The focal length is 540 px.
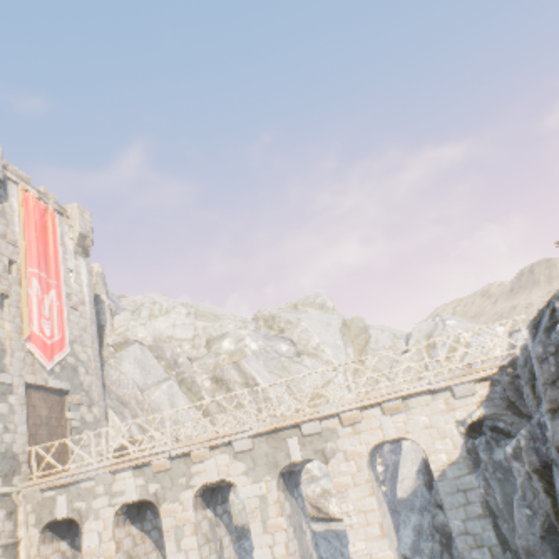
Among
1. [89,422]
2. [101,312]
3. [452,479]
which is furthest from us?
[101,312]

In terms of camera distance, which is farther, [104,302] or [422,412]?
[104,302]

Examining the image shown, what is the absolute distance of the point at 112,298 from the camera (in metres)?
39.4

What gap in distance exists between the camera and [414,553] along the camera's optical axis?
2682 centimetres

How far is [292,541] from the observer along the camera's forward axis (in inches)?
696

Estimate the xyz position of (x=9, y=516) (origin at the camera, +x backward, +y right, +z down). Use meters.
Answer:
(-18.74, -9.65, 8.39)

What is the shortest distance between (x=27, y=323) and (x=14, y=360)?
171cm

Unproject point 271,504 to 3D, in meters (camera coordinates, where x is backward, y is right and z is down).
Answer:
(-17.57, -0.32, 7.22)

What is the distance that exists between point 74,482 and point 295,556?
8255mm

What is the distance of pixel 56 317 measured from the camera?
81.3ft

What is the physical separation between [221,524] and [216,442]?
4.16 metres

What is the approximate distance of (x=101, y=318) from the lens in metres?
34.9

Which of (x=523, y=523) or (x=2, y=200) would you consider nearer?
(x=523, y=523)

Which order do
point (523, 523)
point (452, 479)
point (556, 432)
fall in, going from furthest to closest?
point (452, 479) → point (523, 523) → point (556, 432)

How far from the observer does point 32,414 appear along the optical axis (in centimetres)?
2176

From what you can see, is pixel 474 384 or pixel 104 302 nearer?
pixel 474 384

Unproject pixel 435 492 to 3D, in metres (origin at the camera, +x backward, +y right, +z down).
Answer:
(-27.49, 7.59, 10.48)

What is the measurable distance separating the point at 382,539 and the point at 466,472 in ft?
10.5

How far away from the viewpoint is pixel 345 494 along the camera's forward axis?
1717 cm

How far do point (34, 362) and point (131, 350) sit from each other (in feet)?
36.5

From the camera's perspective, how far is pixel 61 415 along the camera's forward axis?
929 inches

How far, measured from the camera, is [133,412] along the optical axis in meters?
30.1

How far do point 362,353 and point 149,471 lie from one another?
980 inches
